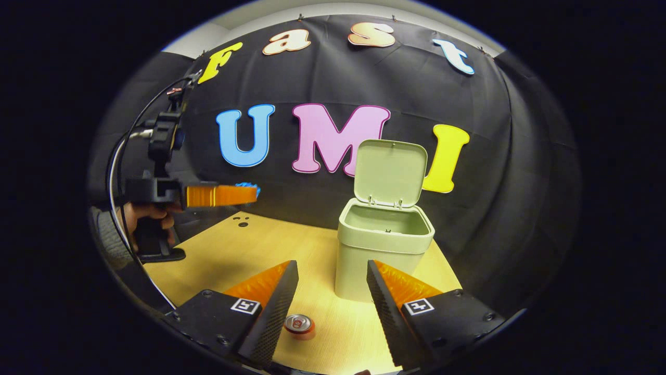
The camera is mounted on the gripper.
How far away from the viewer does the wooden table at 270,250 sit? 23.0 inches
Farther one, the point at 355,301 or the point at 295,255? The point at 295,255
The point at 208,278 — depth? 13.7 inches
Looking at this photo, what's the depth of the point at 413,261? 11.0 inches
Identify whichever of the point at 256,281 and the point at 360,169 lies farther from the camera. The point at 360,169
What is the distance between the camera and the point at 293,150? 24.2 inches
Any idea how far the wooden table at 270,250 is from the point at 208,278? 11.4 inches
